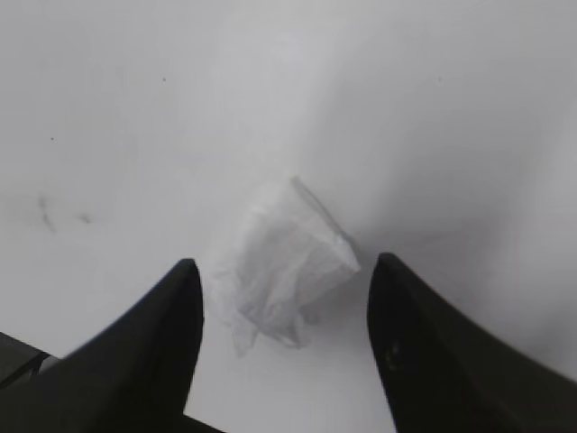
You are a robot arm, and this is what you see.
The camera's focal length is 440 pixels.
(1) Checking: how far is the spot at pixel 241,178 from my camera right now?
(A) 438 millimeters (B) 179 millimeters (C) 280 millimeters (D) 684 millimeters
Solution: (B) 179 millimeters
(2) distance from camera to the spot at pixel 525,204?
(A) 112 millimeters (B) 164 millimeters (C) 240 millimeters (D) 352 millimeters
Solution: (B) 164 millimeters
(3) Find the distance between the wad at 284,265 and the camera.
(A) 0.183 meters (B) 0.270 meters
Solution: (A) 0.183 meters
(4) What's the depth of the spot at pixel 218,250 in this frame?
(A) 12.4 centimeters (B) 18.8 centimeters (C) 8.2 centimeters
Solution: (B) 18.8 centimeters
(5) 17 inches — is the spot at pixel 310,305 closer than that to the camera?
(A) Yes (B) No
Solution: (A) Yes
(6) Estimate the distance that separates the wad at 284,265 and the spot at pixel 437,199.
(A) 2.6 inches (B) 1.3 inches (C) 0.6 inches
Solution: (A) 2.6 inches
